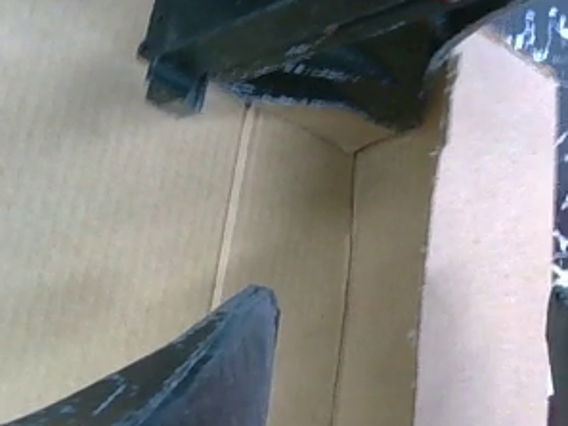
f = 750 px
camera depth of the surface at 41,281 (cm): 22
the surface at 62,291 z-depth (cm): 22
measured distance the surface at 203,127 to the surface at 0,260 (cm): 7
camera range to the surface at 0,260 (cm): 21
the surface at 306,413 observed depth (cm): 26
line length the surface at 196,260 to the surface at 41,281 (cm): 5
depth reading for the surface at 196,260 (cm): 24
the surface at 203,127 depth estimate (cm): 25
